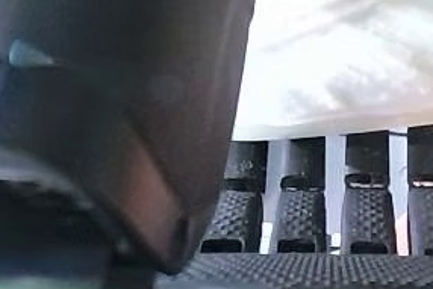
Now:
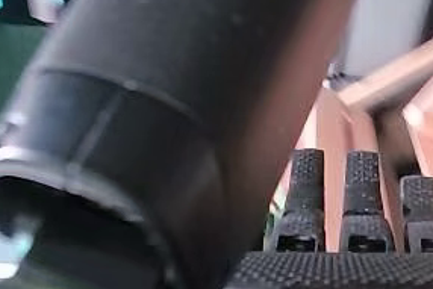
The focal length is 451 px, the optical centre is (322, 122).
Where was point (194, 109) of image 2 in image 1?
on the gripper
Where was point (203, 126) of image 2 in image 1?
on the gripper
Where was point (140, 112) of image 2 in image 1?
on the gripper
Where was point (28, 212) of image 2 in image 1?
on the gripper
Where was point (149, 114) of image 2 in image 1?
on the gripper
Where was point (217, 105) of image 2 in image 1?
on the gripper
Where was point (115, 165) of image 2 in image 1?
on the gripper
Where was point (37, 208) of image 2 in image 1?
on the gripper
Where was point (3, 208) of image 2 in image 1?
on the gripper
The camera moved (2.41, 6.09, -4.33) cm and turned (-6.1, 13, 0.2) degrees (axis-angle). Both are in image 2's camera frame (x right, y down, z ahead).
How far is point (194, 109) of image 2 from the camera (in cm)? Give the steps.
Match in image 1: it moves with the camera, so can't triangulate
Depth by eye ~ 5.4 cm
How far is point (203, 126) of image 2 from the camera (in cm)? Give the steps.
Match in image 1: it moves with the camera, so can't triangulate
Depth by eye ~ 5.5 cm
